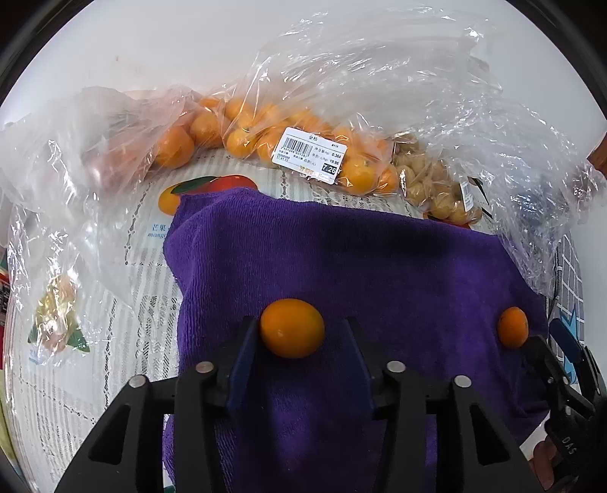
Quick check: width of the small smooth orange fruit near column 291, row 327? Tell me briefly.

About 1.3 inches, judging by the image.

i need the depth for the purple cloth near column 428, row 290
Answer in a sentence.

That's 6.6 inches.

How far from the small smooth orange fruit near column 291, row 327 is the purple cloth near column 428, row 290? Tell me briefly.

Close to 4.9 inches.

